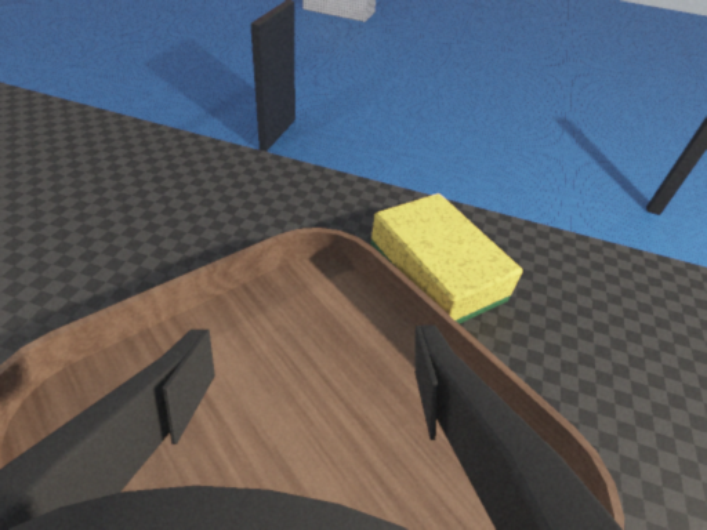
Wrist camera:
Query: You're trying to reach the sponge at (x=445, y=257). Move left or right?
Result: I'd say right.
Query: Along the gripper's forward direction, how far do the fingertips have left to pixel (x=281, y=342)?
Result: Approximately 12.2 centimeters.
Query: Sideways adjustment for the tray at (x=290, y=384)?
Result: Roughly 2.3 centimeters left for the tray at (x=290, y=384).
Query: Work out how much the end effector should move sideways and vertically to point at pixel (x=40, y=115).
Result: Slide 27.6 centimeters left and 7.0 centimeters up.
Query: if the hand moves 20 centimeters straight ahead, does it still fall short of the tray at (x=290, y=384)
Result: no
